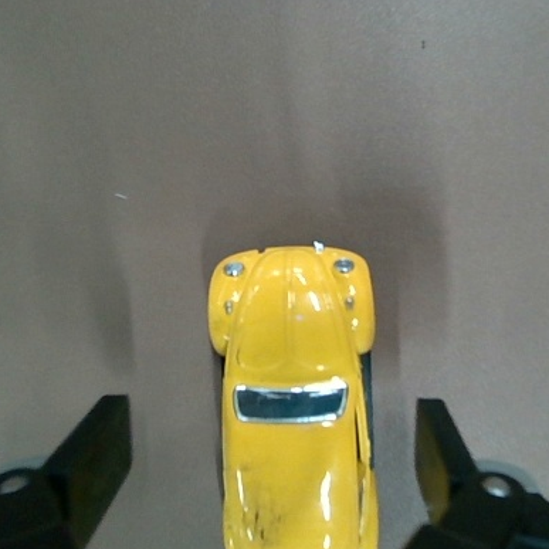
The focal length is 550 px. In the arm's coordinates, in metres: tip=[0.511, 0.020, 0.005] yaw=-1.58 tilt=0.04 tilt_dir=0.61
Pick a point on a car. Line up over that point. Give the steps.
Car: pixel (291, 397)
Where the gripper would land: (277, 414)
Gap right in the picture ≈ 0.006 m
Gap up in the picture ≈ 0.016 m
Picture right, in the arm's axes = (cos(yaw), sin(yaw)) = (cos(-1.58), sin(-1.58)) = (-0.009, -1.000)
Picture up, in the arm's axes = (-sin(yaw), cos(yaw)) = (1.000, -0.009)
Move = gap right × picture right + gap up × picture up = 0.006 × (-0.009, -1.000) + 0.016 × (1.000, -0.009) = (0.016, -0.006) m
Goal = tip + move = (0.511, 0.020) + (0.016, -0.006) = (0.527, 0.014) m
Length of the move = √(0.016² + (-0.006)²) = 0.017 m
Lined up to begin with (within 0.02 m)? 0.017 < 0.02, so yes
